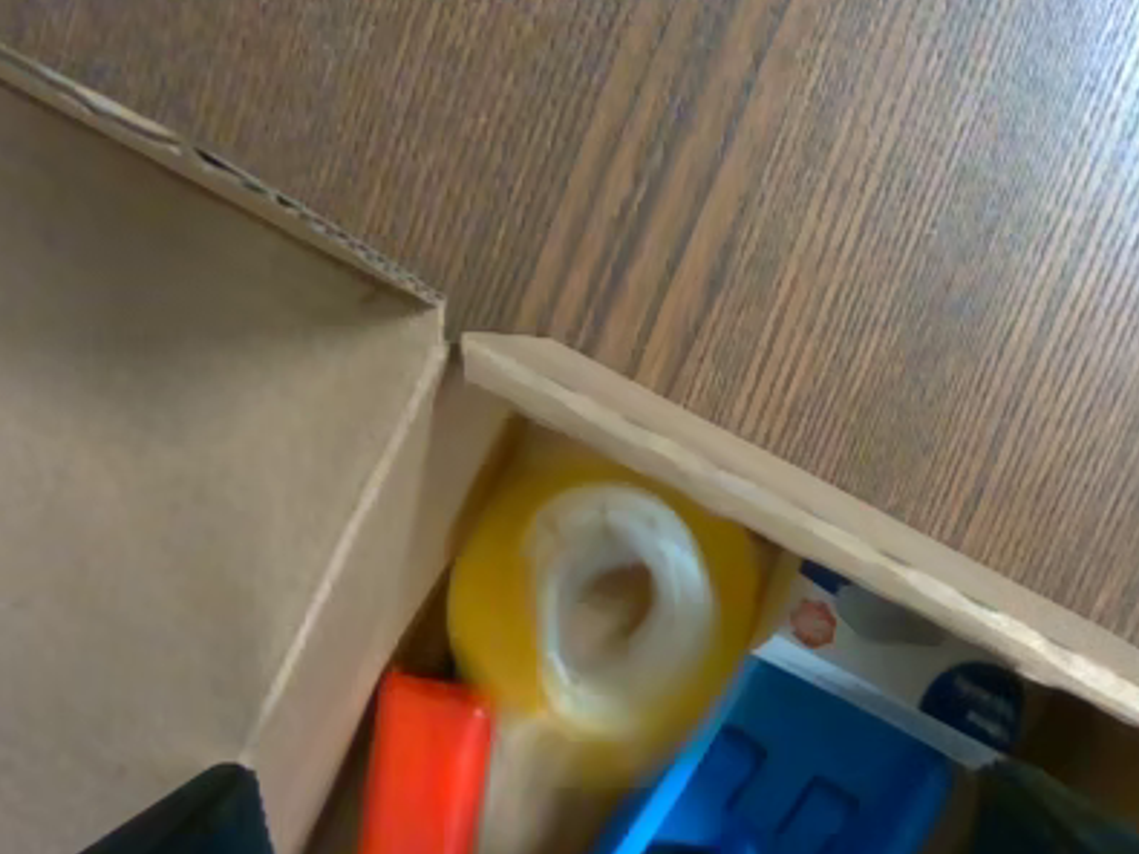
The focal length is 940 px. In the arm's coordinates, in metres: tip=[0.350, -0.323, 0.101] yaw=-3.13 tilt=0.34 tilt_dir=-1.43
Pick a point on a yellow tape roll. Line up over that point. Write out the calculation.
Yellow tape roll: pixel (601, 598)
Spot straight below the gripper: (645, 590)
Gap right in the picture ≈ -0.009 m
Gap up in the picture ≈ -0.003 m
Picture right, in the arm's axes = (cos(yaw), sin(yaw)) = (cos(-3.13), sin(-3.13)) = (-1.000, -0.012)
Picture up, in the arm's axes = (-sin(yaw), cos(yaw)) = (0.012, -1.000)
Move = gap right × picture right + gap up × picture up = -0.009 × (-1.000, -0.012) + (-0.003) × (0.012, -1.000) = (0.009, 0.003) m
Goal = tip + move = (0.350, -0.323) + (0.009, 0.003) = (0.359, -0.320) m
Distance to move = √(0.009² + 0.003²) = 0.009 m
Lined up before moving (within 0.02 m)? 0.009 < 0.02, so yes
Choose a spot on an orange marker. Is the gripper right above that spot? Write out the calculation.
Orange marker: pixel (413, 838)
Spot straight below the gripper: (645, 590)
Gap right in the picture ≈ -0.043 m
Gap up in the picture ≈ -0.044 m
Picture right, in the arm's axes = (cos(yaw), sin(yaw)) = (cos(-3.13), sin(-3.13)) = (-1.000, -0.012)
Picture up, in the arm's axes = (-sin(yaw), cos(yaw)) = (0.012, -1.000)
Move = gap right × picture right + gap up × picture up = -0.043 × (-1.000, -0.012) + (-0.044) × (0.012, -1.000) = (0.042, 0.045) m
Goal = tip + move = (0.350, -0.323) + (0.042, 0.045) = (0.392, -0.278) m
Distance to move = √(0.042² + 0.045²) = 0.062 m
Lined up (within 0.02 m)? 0.062 ≥ 0.02, so no
